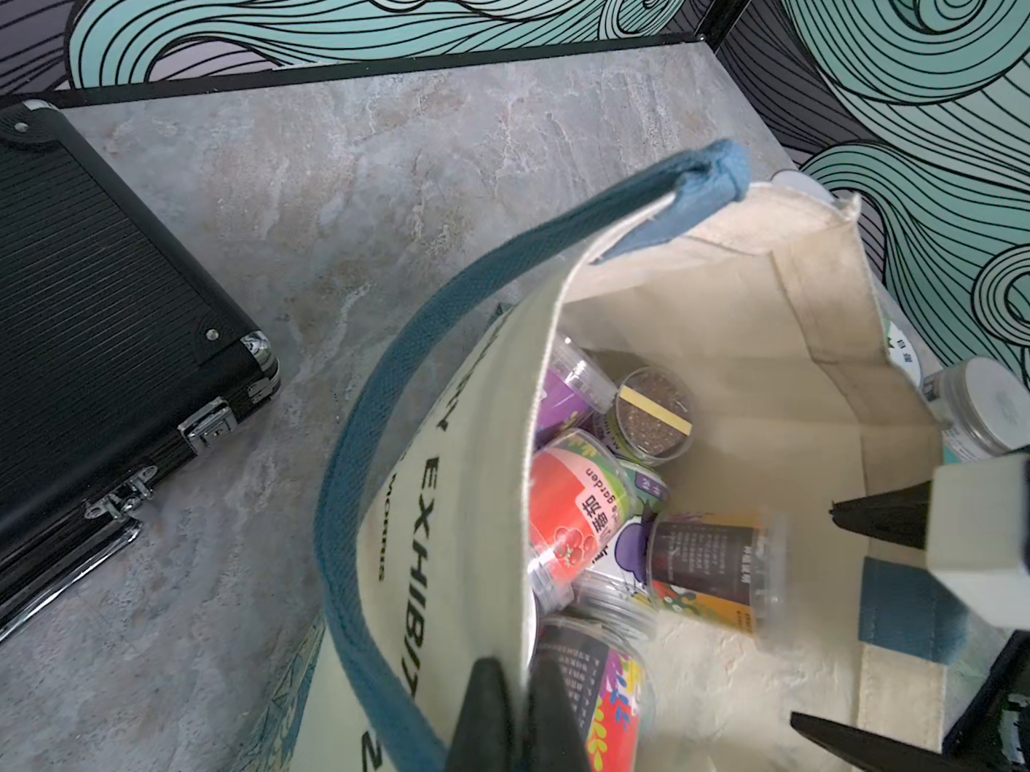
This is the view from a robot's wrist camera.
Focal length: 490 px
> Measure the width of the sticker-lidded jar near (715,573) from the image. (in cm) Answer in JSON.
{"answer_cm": 7.0}
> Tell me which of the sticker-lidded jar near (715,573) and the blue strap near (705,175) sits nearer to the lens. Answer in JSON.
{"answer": "blue strap"}
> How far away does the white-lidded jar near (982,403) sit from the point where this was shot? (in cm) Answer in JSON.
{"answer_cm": 40.1}
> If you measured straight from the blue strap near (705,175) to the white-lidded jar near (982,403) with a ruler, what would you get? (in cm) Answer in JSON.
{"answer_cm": 43.2}
